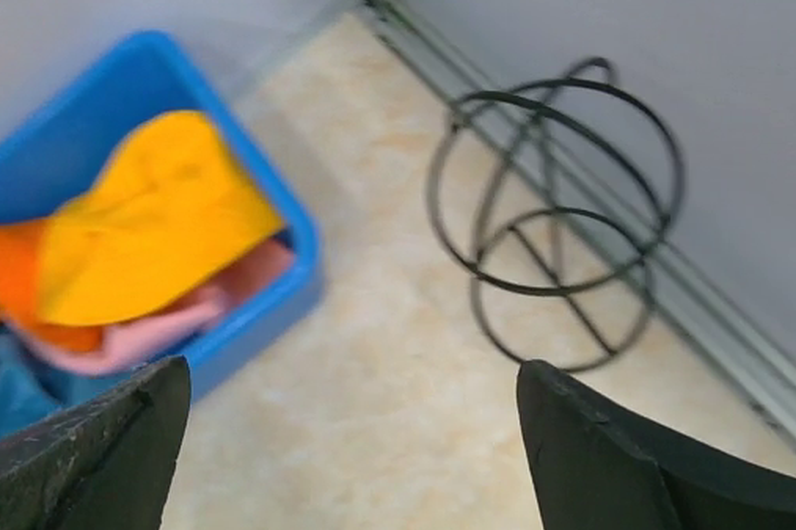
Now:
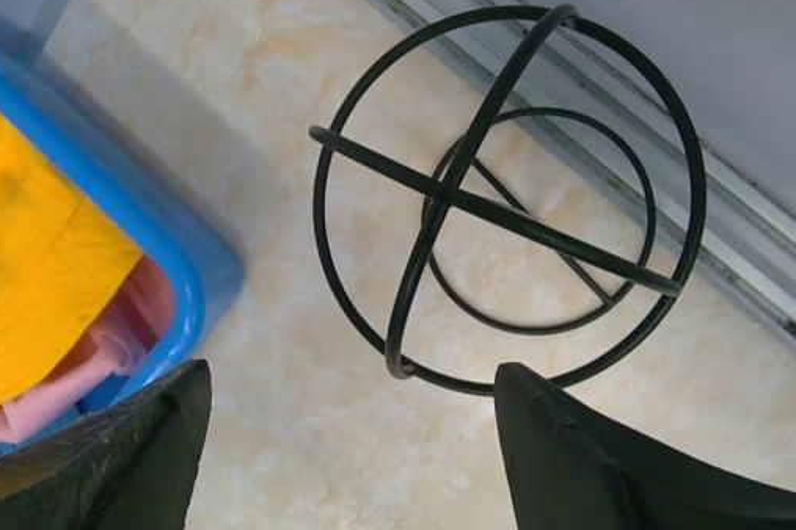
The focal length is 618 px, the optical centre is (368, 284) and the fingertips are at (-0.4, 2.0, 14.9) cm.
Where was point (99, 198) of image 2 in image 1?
[263, 176]
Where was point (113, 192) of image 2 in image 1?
[272, 178]
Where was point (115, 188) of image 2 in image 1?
[275, 173]
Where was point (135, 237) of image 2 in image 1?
[281, 205]
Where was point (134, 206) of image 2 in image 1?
[286, 186]
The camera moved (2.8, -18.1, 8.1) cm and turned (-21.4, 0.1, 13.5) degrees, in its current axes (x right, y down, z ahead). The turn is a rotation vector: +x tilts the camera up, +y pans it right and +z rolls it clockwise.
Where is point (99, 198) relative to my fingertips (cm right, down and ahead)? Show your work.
Match in image 1: (263, 176)
Lens distortion: small
Without the rotation = (263, 176) rotated by (21.4, -0.1, -13.5) degrees = (191, -55)
Shift in y = -55 − 198 = -253 px
Pixels from centre = -55 − 284 = -339 px
Depth = (focal length × move down − pixels from centre × move ahead) ÷ shift = (618 × (-18.1) − (-339) × 8.1) ÷ (-253) = (-11185.8 − (-2745.9)) ÷ (-253) = -8439.9 ÷ (-253) = 33.4 cm
Right of the camera ≈ -14.7 cm
Down from the camera ≈ -4.7 cm
From the fingertips = (right, down, depth) − fingertips = (-14.7, -4.7, 33.4) − (-0.4, 2.0, 14.9) = (-14.3, -6.7, 18.5) cm
Between the fingers? no
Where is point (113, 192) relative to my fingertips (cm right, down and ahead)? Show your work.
Match in image 1: (272, 178)
Lens distortion: small
Without the rotation = (272, 178) rotated by (21.4, -0.1, -13.5) degrees = (202, -55)
Shift in y = -55 − 192 = -247 px
Pixels from centre = -55 − 284 = -339 px
Depth = (focal length × move down − pixels from centre × move ahead) ÷ shift = (618 × (-18.1) − (-339) × 8.1) ÷ (-247) = (-11185.8 − (-2745.9)) ÷ (-247) = -8439.9 ÷ (-247) = 34.2 cm
Right of the camera = (x − centre x) × depth ÷ focal length = (113 − 368) × 34.2 ÷ 618 = -14.1 cm
Down from the camera = (y − centre y) × depth ÷ focal length = (192 − 284) × 34.2 ÷ 618 = -5.1 cm
From the fingertips = (right, down, depth) − fingertips = (-14.1, -5.1, 34.2) − (-0.4, 2.0, 14.9) = (-13.7, -7.1, 19.3) cm
Between the fingers? no
